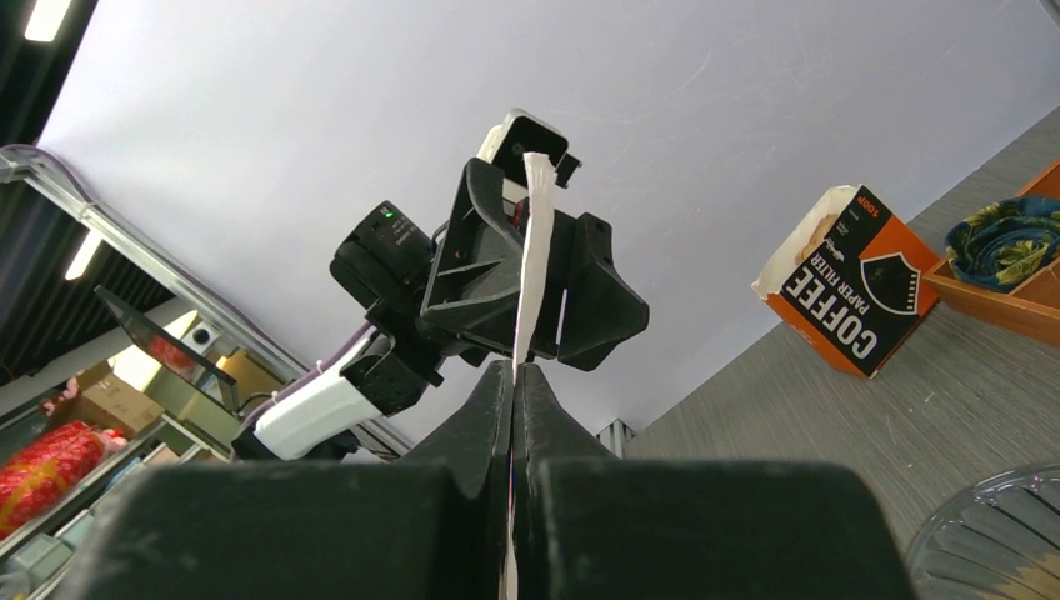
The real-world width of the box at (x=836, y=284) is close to 14.3 centimeters.
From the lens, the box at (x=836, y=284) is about 50.0 centimeters away.
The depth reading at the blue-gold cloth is 44.9 centimeters.
